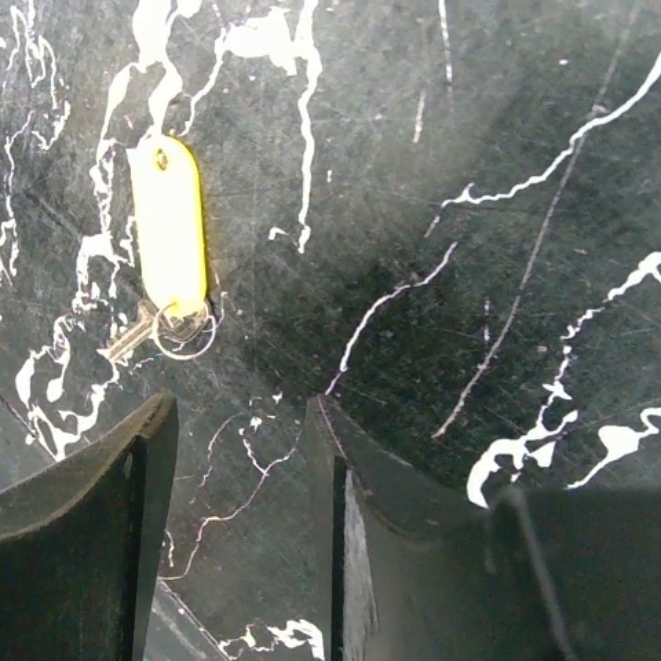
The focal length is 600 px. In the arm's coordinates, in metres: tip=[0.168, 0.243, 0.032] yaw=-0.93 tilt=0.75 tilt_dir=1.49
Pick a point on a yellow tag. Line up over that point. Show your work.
Yellow tag: at (164, 172)
Spot straight below the gripper: (280, 378)
Error right in the picture ≈ -0.034 m
Error up in the picture ≈ 0.053 m
Picture right, in the arm's axes = (cos(yaw), sin(yaw)) = (cos(-0.93), sin(-0.93)) = (0.598, -0.802)
Picture up, in the arm's axes = (-sin(yaw), cos(yaw)) = (0.802, 0.598)
Move = error right * picture right + error up * picture up = -0.034 * (0.598, -0.802) + 0.053 * (0.802, 0.598) = (0.022, 0.059) m
Goal = tip + move = (0.168, 0.243) + (0.022, 0.059) = (0.190, 0.302) m
Length of the move = sqrt(0.022^2 + 0.059^2) = 0.063 m
Lined up before the move (within 0.02 m)? 0.063 >= 0.02, so no
